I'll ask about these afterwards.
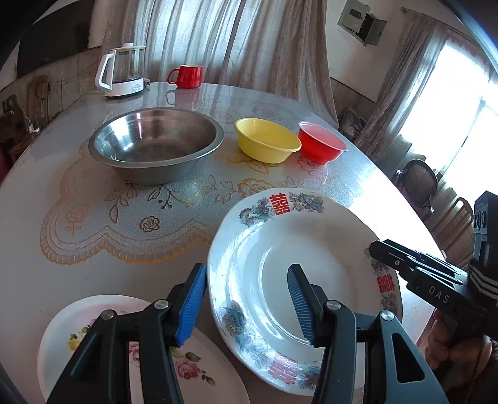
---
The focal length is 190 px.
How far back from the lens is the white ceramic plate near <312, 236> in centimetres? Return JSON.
{"result_cm": 19.9}
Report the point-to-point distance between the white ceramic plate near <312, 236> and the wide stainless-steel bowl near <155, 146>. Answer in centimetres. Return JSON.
{"result_cm": 24.5}
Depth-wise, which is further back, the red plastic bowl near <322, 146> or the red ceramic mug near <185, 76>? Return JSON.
{"result": "red ceramic mug"}
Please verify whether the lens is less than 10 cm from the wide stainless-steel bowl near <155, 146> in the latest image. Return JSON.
{"result": false}
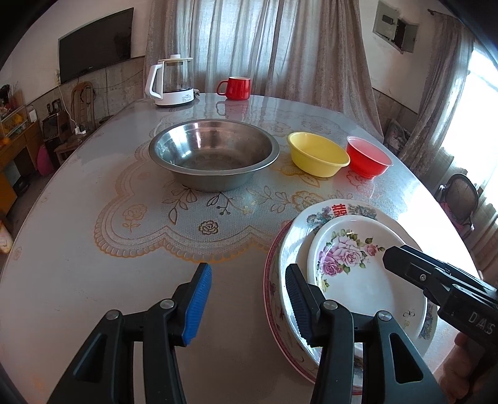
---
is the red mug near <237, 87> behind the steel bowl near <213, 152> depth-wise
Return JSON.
{"result": true}
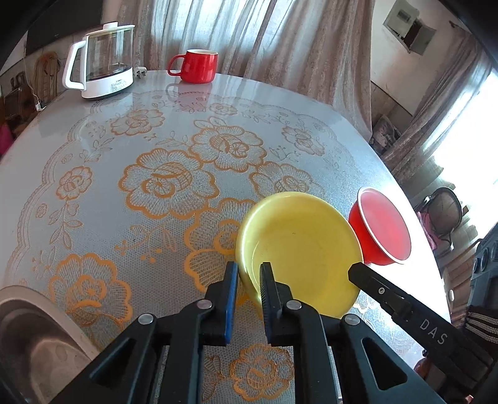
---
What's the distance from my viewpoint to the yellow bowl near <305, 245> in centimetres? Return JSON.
{"result_cm": 18.2}
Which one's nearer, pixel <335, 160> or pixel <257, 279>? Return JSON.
{"result": "pixel <257, 279>"}
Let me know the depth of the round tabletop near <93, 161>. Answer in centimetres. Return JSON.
{"result_cm": 17.8}
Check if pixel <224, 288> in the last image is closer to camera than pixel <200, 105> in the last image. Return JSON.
{"result": true}
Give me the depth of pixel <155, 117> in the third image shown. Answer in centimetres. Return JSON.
{"result_cm": 25.5}
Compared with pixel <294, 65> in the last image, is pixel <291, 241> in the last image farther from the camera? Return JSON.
{"result": false}
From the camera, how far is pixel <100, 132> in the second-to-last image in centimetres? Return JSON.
{"result_cm": 36.4}
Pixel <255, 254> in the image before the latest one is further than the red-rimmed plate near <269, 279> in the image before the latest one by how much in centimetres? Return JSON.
{"result_cm": 4.8}
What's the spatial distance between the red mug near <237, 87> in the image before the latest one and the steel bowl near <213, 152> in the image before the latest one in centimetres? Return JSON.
{"result_cm": 44.6}
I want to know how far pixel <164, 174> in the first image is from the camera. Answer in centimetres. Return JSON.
{"result_cm": 18.4}
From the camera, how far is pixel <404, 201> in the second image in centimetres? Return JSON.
{"result_cm": 30.8}
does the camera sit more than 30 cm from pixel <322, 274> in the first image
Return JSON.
{"result": false}
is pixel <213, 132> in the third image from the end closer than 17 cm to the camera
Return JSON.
{"result": false}
